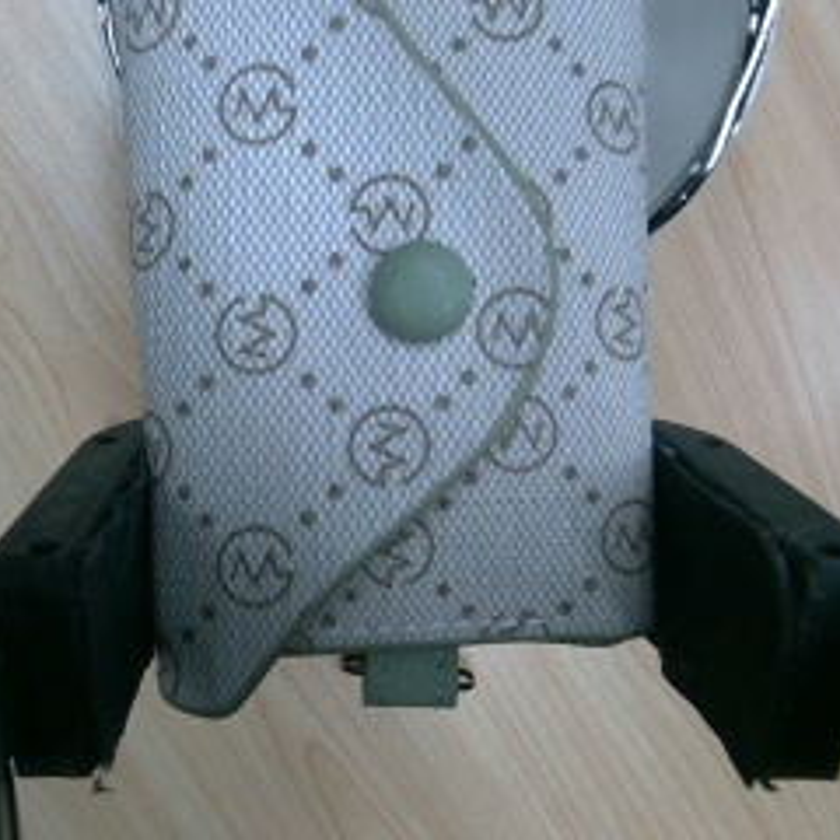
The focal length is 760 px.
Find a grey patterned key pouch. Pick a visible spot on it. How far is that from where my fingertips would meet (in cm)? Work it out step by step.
Where the fingertips would meet: pixel (394, 463), depth ≈ 11.2 cm
Grey patterned key pouch: pixel (383, 148), depth ≈ 7.7 cm
Forward = object depth − fingertip depth = 7.7 − 11.2 = -3.5 cm
Right of the fingertips ≈ -0.4 cm
Down from the fingertips ≈ -3.4 cm
Distance = √(forward² + right² + down²) = √((-3.5)² + (-0.4)² + (-3.4)²) = 4.9 cm
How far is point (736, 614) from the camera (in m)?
0.073
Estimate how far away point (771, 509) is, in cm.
7.2
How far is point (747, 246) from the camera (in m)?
0.260
